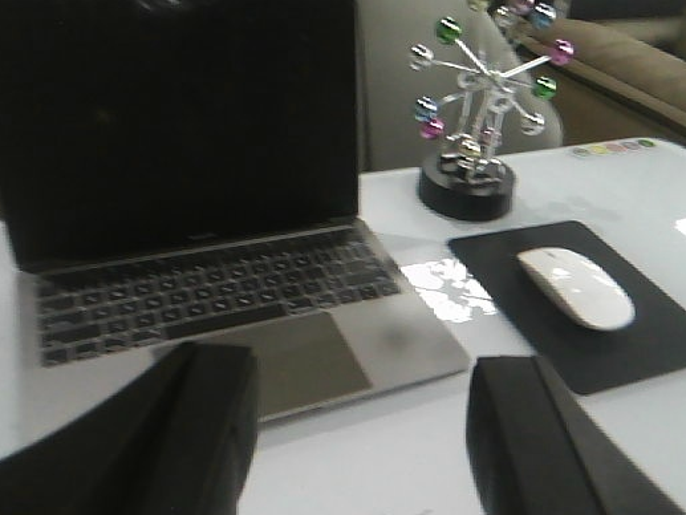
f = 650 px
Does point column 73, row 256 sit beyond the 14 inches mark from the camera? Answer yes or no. yes
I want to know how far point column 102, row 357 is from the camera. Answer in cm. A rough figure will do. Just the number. 46
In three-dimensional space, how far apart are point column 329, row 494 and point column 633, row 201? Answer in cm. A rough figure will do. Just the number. 52
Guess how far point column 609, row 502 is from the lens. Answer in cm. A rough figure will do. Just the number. 7
